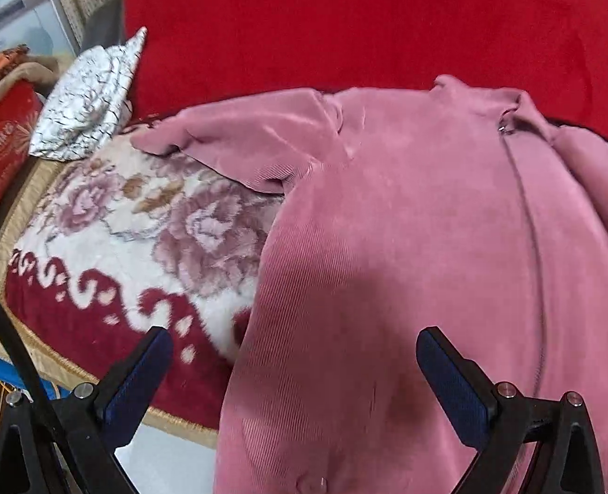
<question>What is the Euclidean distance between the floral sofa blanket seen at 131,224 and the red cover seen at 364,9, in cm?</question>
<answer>About 51.9 centimeters</answer>
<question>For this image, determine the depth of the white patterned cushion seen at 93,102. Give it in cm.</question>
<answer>About 42.5 centimeters</answer>
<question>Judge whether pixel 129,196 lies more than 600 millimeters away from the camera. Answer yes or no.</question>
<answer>No</answer>
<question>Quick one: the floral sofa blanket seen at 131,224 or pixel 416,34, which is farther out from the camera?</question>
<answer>Pixel 416,34</answer>
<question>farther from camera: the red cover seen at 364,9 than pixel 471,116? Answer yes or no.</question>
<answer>Yes</answer>
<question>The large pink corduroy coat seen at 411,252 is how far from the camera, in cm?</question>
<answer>About 21.3 centimeters</answer>
